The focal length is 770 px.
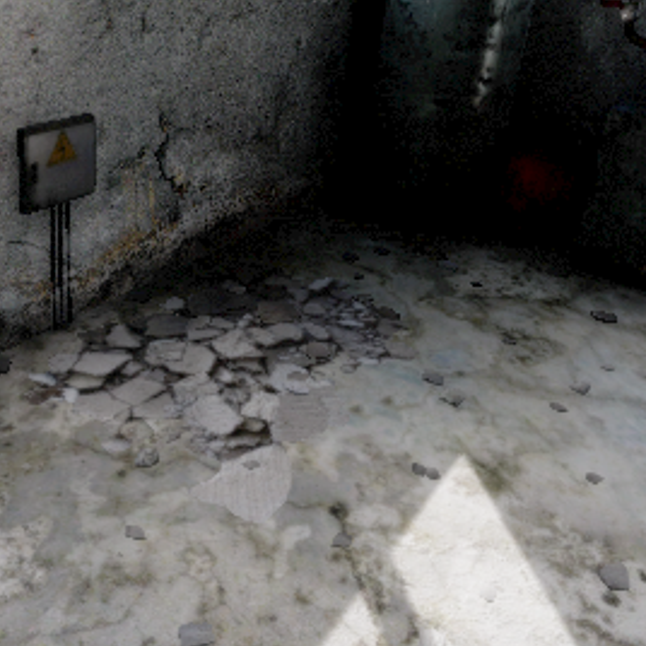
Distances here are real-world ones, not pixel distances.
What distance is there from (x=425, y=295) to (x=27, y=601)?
4315 millimetres

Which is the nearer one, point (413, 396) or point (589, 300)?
point (413, 396)

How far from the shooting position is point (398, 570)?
13.8ft

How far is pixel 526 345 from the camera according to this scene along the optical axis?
642 centimetres

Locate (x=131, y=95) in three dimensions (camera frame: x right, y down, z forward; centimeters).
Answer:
(-145, -172, 552)

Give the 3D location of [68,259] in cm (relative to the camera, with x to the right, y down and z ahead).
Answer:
(-189, -49, 553)

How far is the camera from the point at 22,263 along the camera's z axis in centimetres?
521

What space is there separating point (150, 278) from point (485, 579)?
3693mm

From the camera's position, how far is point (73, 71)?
495 centimetres

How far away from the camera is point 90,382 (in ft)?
17.0

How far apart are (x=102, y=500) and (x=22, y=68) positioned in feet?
8.78

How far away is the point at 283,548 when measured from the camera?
4.20 metres

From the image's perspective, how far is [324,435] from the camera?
506 cm

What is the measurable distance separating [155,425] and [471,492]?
196 centimetres

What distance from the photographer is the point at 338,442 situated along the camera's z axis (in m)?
5.02

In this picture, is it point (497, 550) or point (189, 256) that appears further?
point (189, 256)

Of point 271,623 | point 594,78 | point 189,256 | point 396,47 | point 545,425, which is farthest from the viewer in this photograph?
point 594,78

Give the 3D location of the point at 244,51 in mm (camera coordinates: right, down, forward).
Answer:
(-706, -2408, 6541)

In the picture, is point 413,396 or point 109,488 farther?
point 413,396

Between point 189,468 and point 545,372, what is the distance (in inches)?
115

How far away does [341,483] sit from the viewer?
470 centimetres

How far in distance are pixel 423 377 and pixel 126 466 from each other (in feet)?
7.46

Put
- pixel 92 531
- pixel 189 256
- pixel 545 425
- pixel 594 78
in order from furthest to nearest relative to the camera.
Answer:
pixel 594 78
pixel 189 256
pixel 545 425
pixel 92 531
